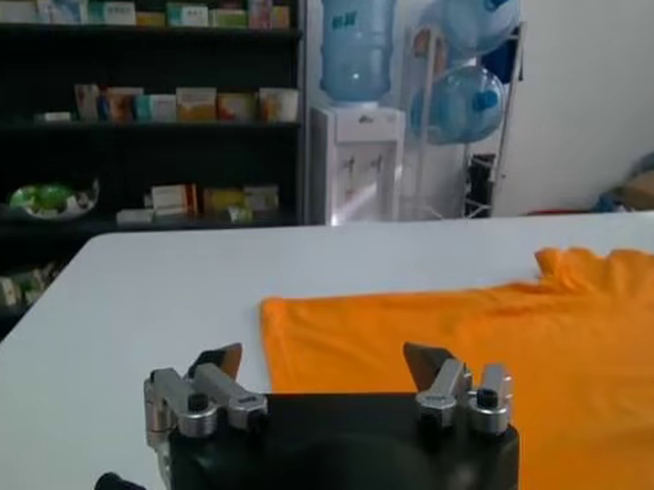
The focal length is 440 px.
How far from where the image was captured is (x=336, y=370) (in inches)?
14.39

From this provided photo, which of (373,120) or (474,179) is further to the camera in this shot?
(474,179)

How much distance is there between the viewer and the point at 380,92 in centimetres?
162.8

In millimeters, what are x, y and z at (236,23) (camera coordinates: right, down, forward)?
(-325, -792, 1562)

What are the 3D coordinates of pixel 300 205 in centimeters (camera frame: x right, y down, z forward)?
(-11.3, -16.4, 184.2)

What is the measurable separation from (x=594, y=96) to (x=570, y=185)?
429 mm

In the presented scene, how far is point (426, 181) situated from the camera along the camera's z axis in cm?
206.6

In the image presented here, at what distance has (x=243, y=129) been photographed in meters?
1.80

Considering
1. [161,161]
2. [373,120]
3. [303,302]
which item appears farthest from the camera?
[161,161]

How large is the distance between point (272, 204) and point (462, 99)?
832 mm

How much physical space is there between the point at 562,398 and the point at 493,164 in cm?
174.9

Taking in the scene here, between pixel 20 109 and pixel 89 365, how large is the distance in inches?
67.98

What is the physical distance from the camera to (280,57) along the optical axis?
175.1 cm

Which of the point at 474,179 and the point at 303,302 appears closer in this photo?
the point at 303,302

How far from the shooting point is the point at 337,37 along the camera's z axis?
1.52 meters

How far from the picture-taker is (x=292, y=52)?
1.74 m

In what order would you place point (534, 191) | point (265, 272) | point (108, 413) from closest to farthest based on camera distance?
point (108, 413), point (265, 272), point (534, 191)

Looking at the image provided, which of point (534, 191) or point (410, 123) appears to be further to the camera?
point (534, 191)

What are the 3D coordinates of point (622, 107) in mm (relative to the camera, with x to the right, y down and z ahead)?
(1416, -660, 2178)

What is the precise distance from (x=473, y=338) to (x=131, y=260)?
1.383 feet

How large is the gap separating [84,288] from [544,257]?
541 mm

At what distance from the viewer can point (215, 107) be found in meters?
1.68

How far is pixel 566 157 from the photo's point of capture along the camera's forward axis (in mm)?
2221
